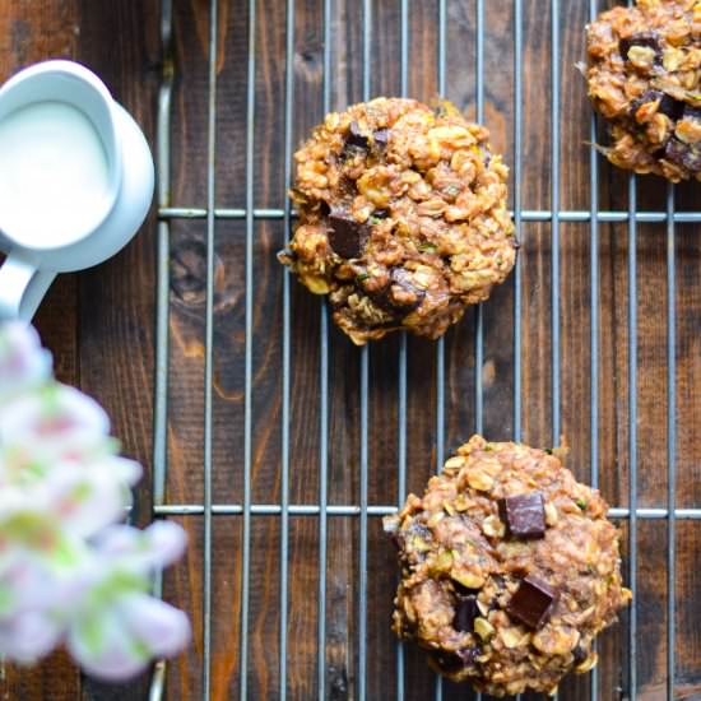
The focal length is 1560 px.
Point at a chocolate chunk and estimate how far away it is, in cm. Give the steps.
Location: (532, 602)
Edges: (521, 622), (542, 580)
Size in the image = √((542 - 521)² + (622 - 580)²) = 47 px
Physical size ≈ 1.4 cm
Depth = focal length · physical size / size in the image = 1560 · 1.4 / 47 = 46.5 cm
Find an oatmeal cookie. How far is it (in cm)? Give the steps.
Location: (399, 217)
Edges: (394, 100), (409, 329)
Size in the image = √((409 - 394)² + (329 - 100)²) = 229 px
Physical size ≈ 6.9 cm
Depth = focal length · physical size / size in the image = 1560 · 6.9 / 229 = 47.0 cm
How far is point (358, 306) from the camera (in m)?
0.475
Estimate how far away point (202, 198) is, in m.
0.507
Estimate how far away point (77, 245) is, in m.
0.456
